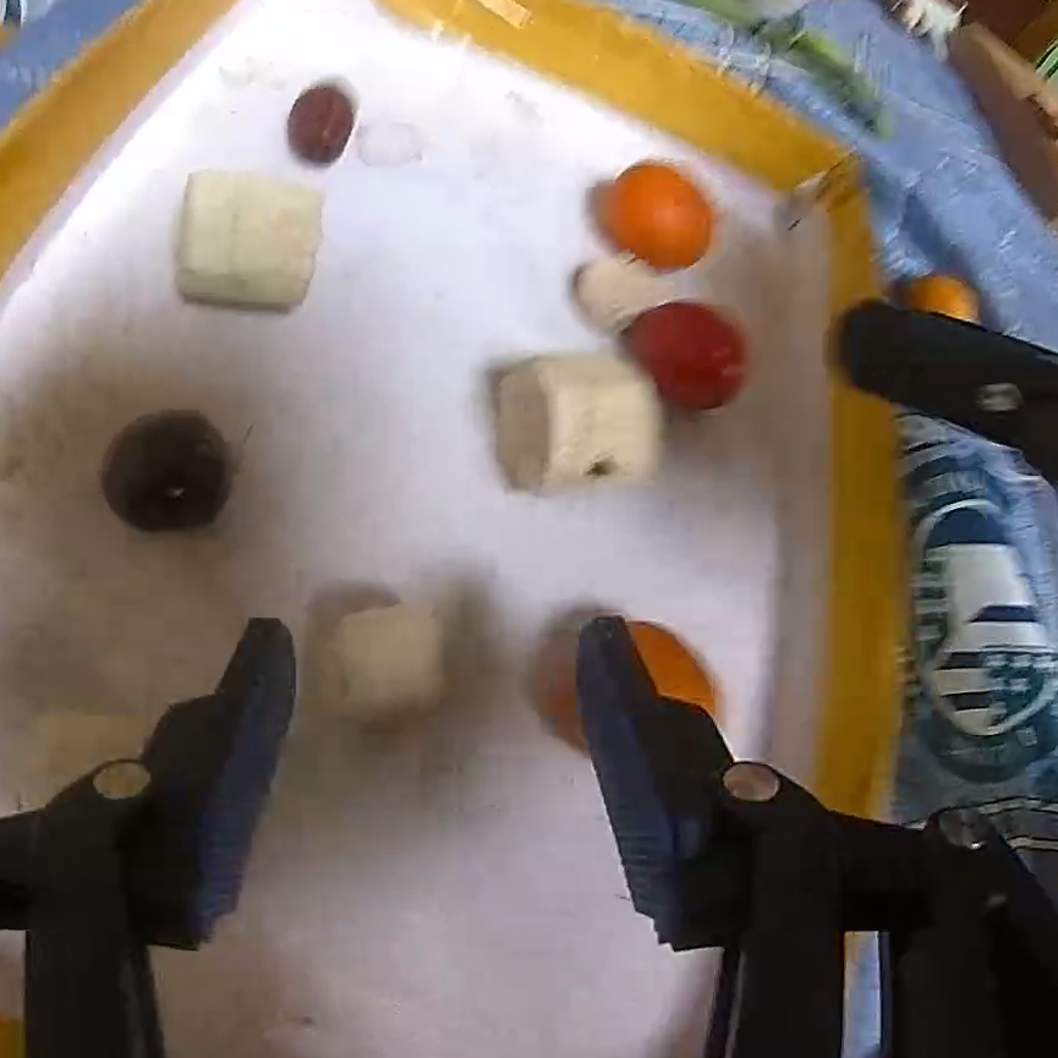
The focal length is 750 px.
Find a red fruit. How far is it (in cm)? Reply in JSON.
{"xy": [686, 347], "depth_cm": 19.2}
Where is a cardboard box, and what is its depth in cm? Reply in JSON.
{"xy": [1020, 105], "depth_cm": 38.0}
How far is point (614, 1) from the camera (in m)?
0.248
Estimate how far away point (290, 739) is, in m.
0.144
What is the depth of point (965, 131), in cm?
38.7
